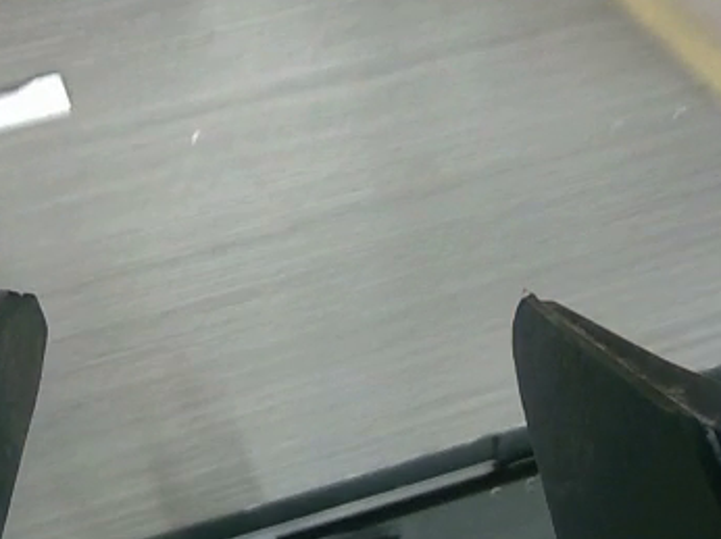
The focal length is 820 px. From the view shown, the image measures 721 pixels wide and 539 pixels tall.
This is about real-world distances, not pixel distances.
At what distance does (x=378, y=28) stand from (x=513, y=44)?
0.214 ft

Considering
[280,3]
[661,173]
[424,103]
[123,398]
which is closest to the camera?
[280,3]

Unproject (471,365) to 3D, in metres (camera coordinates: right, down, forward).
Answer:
(0.059, 0.051, 0.451)

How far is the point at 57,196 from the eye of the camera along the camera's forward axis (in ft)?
1.10

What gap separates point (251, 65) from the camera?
1.095 ft

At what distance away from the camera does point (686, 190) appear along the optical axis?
17.24 inches

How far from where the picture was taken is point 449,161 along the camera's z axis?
386mm

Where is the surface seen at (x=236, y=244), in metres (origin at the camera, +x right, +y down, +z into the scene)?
(-0.057, -0.012, 0.372)

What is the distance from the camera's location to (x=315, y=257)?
0.39 metres

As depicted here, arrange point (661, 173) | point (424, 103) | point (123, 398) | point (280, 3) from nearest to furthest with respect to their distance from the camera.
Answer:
point (280, 3) → point (424, 103) → point (123, 398) → point (661, 173)

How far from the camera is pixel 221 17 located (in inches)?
12.61

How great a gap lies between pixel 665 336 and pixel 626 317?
0.112 feet

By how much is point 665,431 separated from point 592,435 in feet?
0.07

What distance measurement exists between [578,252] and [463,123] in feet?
0.34

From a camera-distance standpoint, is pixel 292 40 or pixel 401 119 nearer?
pixel 292 40

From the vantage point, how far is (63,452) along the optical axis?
39.9cm

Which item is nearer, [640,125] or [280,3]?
[280,3]

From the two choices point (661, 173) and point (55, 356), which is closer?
point (55, 356)

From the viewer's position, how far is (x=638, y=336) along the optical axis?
0.48 metres

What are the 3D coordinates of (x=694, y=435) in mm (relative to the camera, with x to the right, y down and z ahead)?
(34, 17, 88)

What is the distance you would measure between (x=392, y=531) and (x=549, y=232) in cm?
20.0

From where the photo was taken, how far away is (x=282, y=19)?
329 millimetres

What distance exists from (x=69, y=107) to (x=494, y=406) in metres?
0.28
